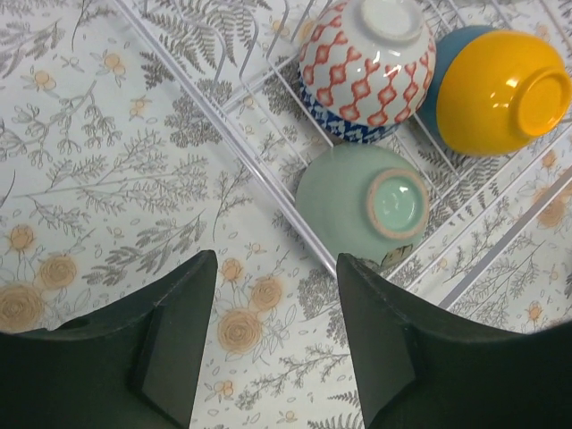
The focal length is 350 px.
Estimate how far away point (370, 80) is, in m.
0.258
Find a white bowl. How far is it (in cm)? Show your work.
Pixel: (368, 51)
Opposite edges: (300, 63), (434, 63)
Span in pixels = 434 − 300 = 134 px
Physical span ≈ 10.5 cm
Distance from the camera = focal length × physical span / span in pixels = 350 × 10.5 / 134 = 27.4 cm
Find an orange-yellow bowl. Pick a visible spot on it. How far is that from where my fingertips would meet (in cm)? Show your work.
Where the fingertips would meet: pixel (275, 260), depth ≈ 14.9 cm
Orange-yellow bowl: pixel (505, 91), depth ≈ 27.4 cm
Ahead = object depth − fingertip depth = 27.4 − 14.9 = 12.5 cm
Right of the fingertips ≈ 18.0 cm
Down from the fingertips ≈ -11.8 cm
Distance = √(ahead² + right² + down²) = √(12.5² + 18.0² + (-11.8)²) = 24.9 cm
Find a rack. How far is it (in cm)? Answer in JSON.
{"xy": [269, 57], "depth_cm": 33.1}
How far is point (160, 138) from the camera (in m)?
0.308
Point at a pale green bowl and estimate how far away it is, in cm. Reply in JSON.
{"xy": [362, 198], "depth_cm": 25.7}
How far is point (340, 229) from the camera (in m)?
0.267
